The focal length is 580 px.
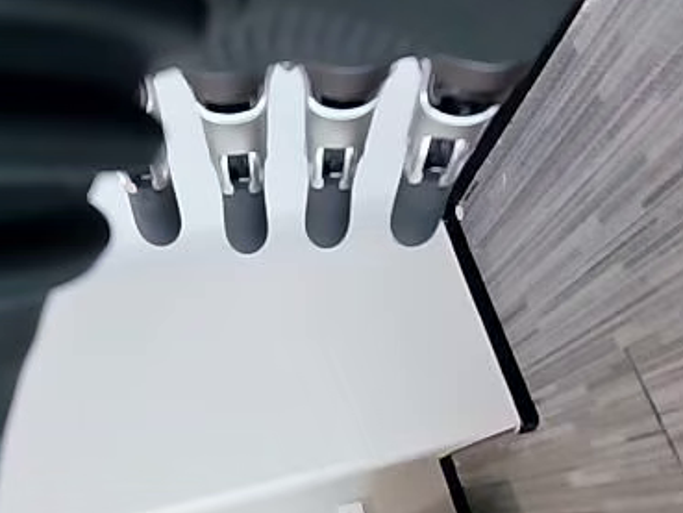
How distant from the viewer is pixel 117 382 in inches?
45.73

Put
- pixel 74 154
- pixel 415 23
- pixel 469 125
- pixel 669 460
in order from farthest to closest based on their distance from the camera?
pixel 669 460 → pixel 469 125 → pixel 415 23 → pixel 74 154

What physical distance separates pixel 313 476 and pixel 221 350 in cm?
33.5

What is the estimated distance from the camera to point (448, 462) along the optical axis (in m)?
1.670

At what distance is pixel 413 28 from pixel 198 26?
0.031 m

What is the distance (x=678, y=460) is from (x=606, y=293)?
288mm

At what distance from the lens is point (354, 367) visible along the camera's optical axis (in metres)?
1.280

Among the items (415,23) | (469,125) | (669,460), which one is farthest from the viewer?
(669,460)

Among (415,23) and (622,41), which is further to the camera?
(622,41)

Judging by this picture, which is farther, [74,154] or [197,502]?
[197,502]

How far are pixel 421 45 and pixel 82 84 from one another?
0.156 ft

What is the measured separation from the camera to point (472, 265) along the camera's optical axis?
57.47 inches

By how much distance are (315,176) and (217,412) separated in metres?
1.108

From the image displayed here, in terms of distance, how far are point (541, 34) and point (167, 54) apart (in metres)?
0.054

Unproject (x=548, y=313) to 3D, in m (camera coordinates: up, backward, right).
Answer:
(-0.118, -1.237, 0.397)

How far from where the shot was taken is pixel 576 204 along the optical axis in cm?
114.9

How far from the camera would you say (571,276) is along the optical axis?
3.870ft

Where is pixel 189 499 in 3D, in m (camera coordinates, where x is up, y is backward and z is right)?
(-0.482, -1.091, -0.297)

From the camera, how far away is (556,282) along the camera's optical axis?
47.73 inches

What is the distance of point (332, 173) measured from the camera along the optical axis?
0.491ft

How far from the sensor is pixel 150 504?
107.5 cm

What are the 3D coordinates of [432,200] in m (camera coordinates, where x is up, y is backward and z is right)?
(0.013, -0.149, 0.021)

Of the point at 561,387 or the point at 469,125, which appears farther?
the point at 561,387
